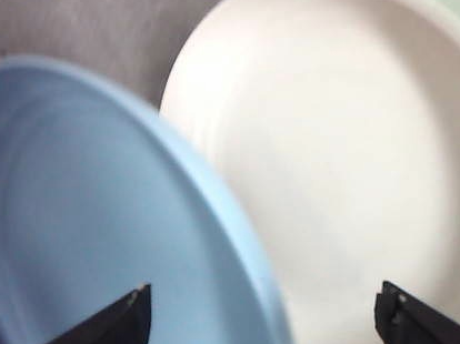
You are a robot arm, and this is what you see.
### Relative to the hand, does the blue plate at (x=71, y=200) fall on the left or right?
left

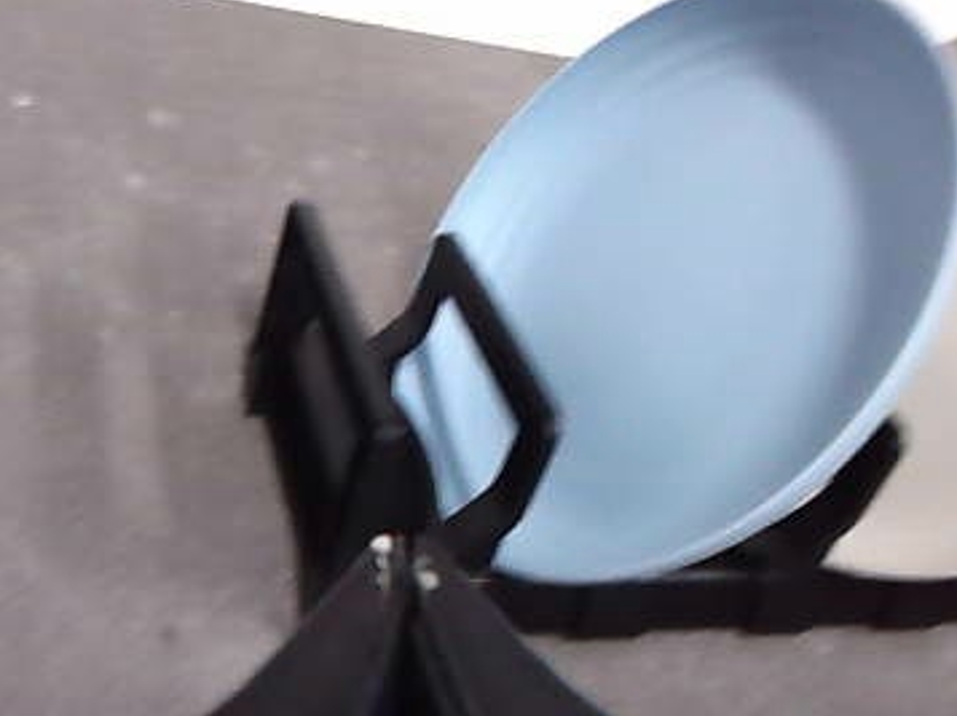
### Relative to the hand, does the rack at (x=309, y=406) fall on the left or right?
left

